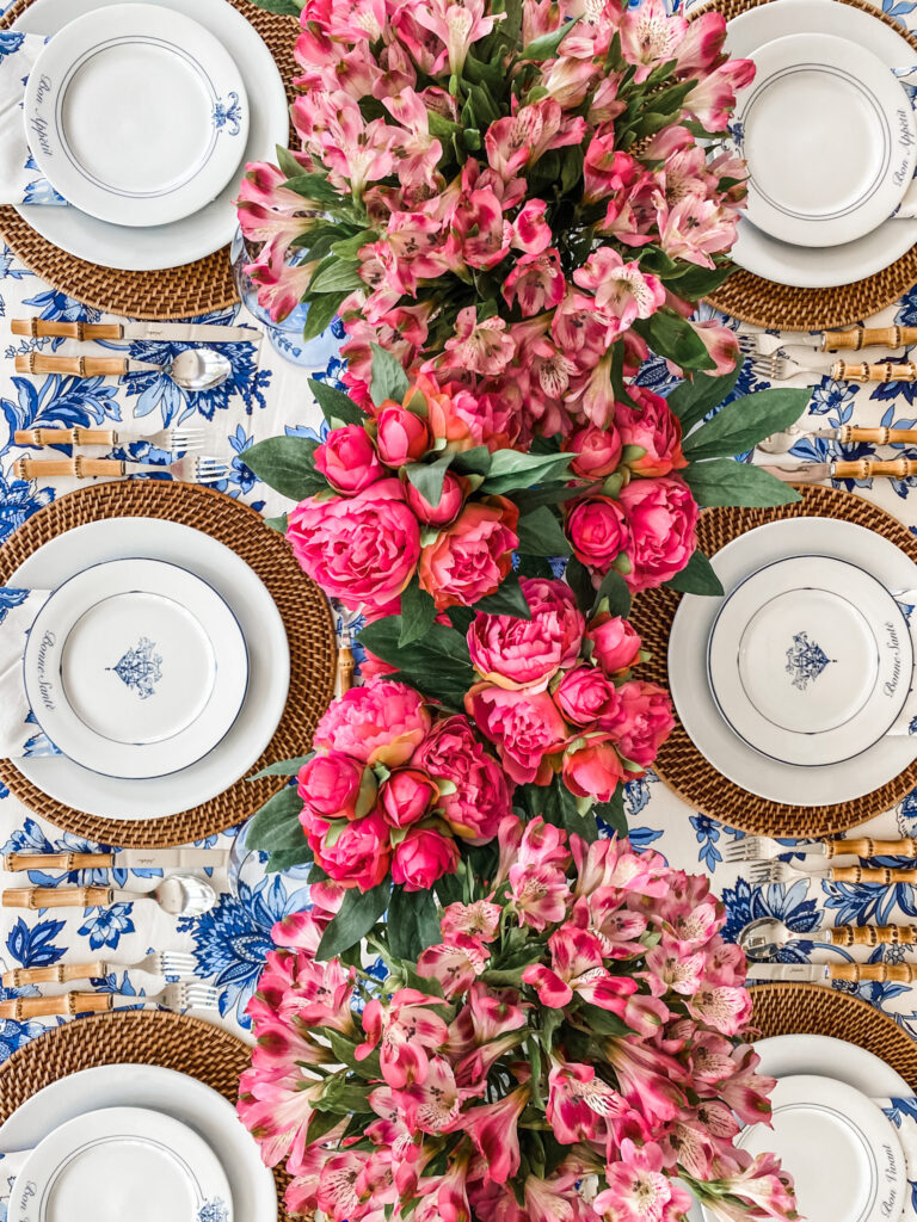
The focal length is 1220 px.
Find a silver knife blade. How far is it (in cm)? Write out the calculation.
Pixel: (189, 332)
Edge pixels: (121, 329), (260, 334)
Size in the image = sqrt((260 - 121)^2 + (334 - 329)^2) = 139 px
Physical size: about 13.7 cm
Distance = focal length * physical size / size in the image = 1220 * 13.7 / 139 = 120.2 cm
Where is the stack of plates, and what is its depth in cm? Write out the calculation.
Pixel: (148, 667)
Edge pixels: (143, 518), (153, 816)
Size in the image = sqrt((153 - 143)^2 + (816 - 518)^2) = 298 px
Physical size: about 28.9 cm
Distance = focal length * physical size / size in the image = 1220 * 28.9 / 298 = 118.3 cm
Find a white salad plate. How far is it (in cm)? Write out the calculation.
Pixel: (136, 667)
Edge pixels: (23, 660), (246, 677)
Size in the image = sqrt((246 - 23)^2 + (677 - 660)^2) = 224 px
Physical size: about 21.6 cm
Distance = focal length * physical size / size in the image = 1220 * 21.6 / 224 = 117.6 cm
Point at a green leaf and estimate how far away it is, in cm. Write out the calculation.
Pixel: (746, 423)
Edge pixels: (684, 454), (811, 392)
Size in the image = sqrt((811 - 684)^2 + (454 - 392)^2) = 141 px
Physical size: about 9.5 cm
Distance = focal length * physical size / size in the image = 1220 * 9.5 / 141 = 82.2 cm
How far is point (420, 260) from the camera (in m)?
0.742
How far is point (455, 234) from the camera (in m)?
0.733
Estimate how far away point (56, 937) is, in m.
1.231
